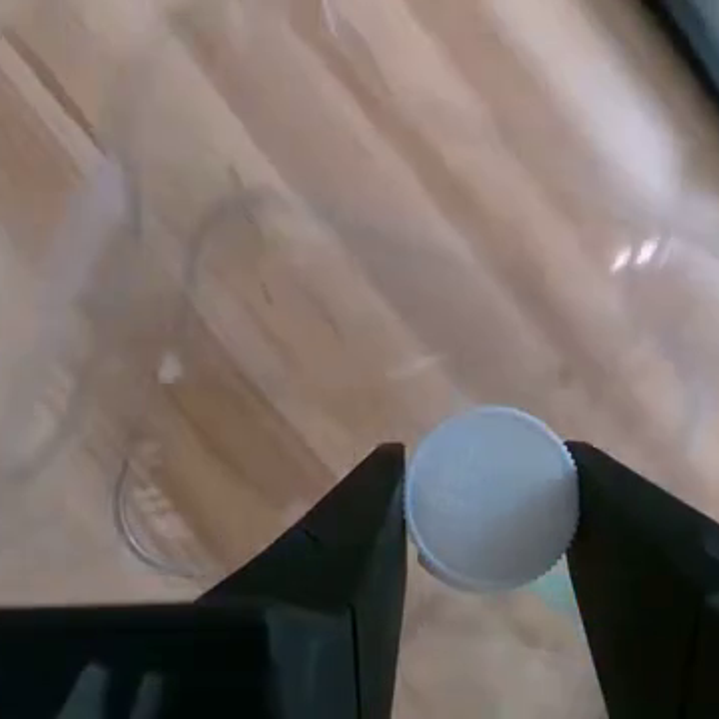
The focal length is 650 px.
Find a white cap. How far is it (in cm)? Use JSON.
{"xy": [490, 480], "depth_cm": 9.4}
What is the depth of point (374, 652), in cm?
7.2
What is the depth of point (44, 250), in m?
0.225
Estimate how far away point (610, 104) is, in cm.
29.6
